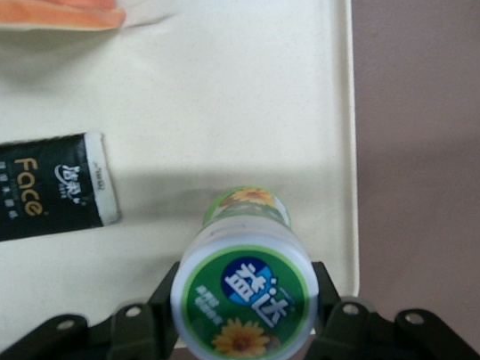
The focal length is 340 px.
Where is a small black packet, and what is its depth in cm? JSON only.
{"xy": [47, 186], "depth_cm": 18.1}
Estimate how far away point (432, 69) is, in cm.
21.8
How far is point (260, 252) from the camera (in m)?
0.122
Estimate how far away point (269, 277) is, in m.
0.123
